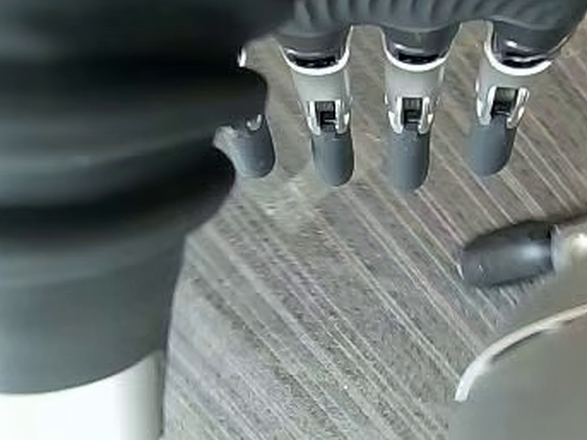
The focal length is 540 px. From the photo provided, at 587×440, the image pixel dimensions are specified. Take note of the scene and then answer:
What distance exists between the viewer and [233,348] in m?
0.658

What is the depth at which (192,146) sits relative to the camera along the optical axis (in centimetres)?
6.6

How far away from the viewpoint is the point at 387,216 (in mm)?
587

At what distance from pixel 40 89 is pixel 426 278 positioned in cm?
56.4

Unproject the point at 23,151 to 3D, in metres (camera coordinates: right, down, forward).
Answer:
(-0.023, -0.006, 0.052)

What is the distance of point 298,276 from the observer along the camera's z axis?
62.4 centimetres

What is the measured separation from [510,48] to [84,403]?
11.6 centimetres

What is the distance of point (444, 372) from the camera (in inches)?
23.24

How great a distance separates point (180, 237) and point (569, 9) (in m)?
0.088

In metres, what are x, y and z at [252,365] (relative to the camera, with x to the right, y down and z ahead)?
(-0.049, 0.177, 0.655)

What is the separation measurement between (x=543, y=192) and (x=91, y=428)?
549mm

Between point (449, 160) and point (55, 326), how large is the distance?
539 millimetres

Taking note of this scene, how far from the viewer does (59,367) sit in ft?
0.226

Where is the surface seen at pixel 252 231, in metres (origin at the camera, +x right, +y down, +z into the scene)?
(-0.046, 0.015, 0.633)

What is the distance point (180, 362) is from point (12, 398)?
0.639 m

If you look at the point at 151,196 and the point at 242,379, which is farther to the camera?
the point at 242,379

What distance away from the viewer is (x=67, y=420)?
0.246 ft

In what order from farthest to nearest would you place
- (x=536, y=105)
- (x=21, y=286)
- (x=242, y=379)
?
(x=242, y=379)
(x=536, y=105)
(x=21, y=286)

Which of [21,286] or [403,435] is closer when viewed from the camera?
[21,286]

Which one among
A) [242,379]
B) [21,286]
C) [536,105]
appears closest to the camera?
[21,286]

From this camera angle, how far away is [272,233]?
62.6 centimetres

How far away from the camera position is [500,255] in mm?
549
